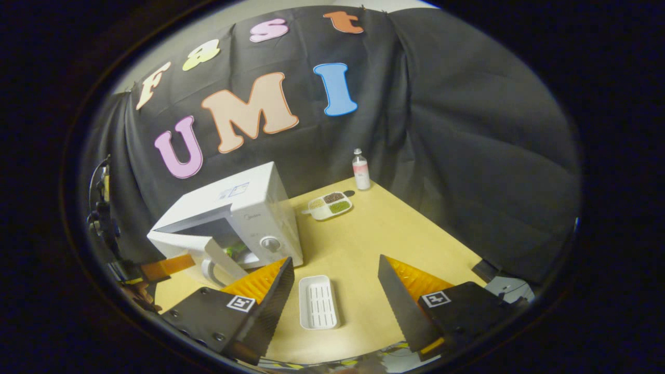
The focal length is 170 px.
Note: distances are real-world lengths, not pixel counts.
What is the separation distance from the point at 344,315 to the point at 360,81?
916 millimetres

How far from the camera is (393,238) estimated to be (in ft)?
1.340

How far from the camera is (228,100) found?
45.8cm

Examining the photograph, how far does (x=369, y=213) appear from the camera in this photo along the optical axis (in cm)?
53.1

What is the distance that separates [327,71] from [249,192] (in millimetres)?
630

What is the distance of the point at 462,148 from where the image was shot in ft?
1.805

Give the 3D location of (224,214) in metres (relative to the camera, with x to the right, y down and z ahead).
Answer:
(-0.232, 0.056, 0.297)

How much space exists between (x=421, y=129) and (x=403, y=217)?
0.567m

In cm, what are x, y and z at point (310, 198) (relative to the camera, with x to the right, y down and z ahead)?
(-9.6, 3.2, 71.3)

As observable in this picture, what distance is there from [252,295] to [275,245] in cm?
26.8

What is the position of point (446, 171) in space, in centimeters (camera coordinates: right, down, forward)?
(56.0, -11.5, 67.6)

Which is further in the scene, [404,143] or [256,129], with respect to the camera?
[404,143]

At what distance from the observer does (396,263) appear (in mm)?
117

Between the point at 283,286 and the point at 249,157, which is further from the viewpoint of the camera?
the point at 249,157

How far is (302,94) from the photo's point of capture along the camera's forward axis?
1.816ft

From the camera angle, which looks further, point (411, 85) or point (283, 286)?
point (411, 85)

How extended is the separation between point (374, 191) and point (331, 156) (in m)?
0.263

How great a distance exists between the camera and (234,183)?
40.6 centimetres

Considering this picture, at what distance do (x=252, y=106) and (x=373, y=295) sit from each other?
0.775m

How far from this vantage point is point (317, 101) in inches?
23.13

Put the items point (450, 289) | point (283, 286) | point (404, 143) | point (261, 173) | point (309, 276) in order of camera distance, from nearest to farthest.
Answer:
point (450, 289), point (283, 286), point (309, 276), point (261, 173), point (404, 143)

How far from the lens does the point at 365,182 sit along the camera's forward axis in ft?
2.104

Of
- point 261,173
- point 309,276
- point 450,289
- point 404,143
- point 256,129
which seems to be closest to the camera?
point 450,289
